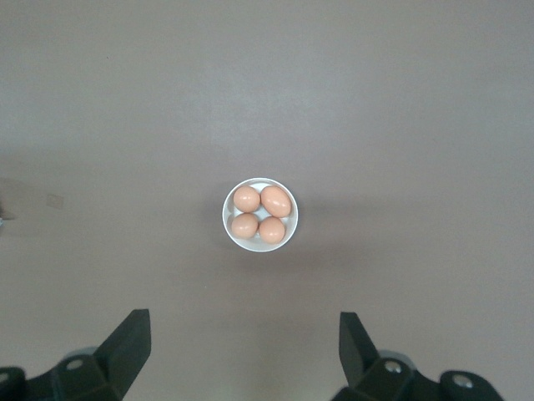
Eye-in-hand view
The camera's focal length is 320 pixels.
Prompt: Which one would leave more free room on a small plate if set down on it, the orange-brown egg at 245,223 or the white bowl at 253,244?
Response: The orange-brown egg.

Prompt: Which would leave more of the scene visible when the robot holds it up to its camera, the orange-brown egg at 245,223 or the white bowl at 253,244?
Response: The orange-brown egg.

